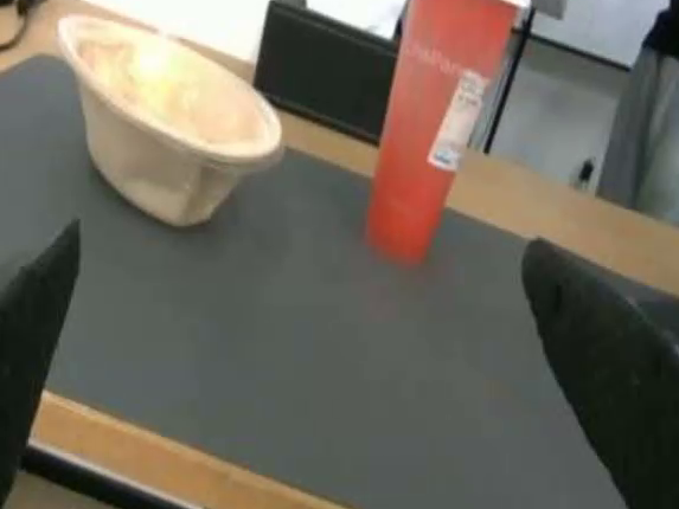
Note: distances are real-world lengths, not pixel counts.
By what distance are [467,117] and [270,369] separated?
0.23 meters

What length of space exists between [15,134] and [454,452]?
0.36 meters

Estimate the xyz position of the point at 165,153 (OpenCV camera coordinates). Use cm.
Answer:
(-11.1, -4.9, 35.5)

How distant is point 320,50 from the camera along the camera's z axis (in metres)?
0.70

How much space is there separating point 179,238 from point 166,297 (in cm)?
6.5

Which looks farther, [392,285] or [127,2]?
[127,2]

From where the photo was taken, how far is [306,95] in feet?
2.34

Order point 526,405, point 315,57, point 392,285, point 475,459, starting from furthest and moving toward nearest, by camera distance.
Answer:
point 315,57 → point 392,285 → point 526,405 → point 475,459

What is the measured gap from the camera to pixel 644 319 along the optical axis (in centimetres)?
10.4

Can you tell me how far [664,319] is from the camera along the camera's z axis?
10.4 centimetres

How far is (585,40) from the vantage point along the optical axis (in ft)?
10.13

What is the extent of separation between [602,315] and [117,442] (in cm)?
21.1

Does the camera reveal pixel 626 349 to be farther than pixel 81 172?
No

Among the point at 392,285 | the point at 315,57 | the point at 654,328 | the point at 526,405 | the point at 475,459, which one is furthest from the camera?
the point at 315,57

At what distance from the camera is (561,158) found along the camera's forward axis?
3.36 metres

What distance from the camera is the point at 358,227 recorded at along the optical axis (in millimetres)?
513

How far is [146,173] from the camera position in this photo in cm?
37.0

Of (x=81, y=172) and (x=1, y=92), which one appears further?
(x=1, y=92)

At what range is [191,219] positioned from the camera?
39.4 cm

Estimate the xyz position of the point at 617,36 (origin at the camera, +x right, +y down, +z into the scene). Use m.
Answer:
(1.364, -0.817, 3.072)

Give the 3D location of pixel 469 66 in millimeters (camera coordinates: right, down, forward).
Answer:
(92, -103, 435)

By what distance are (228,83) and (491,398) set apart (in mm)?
272

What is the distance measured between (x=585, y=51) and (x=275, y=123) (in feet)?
9.99
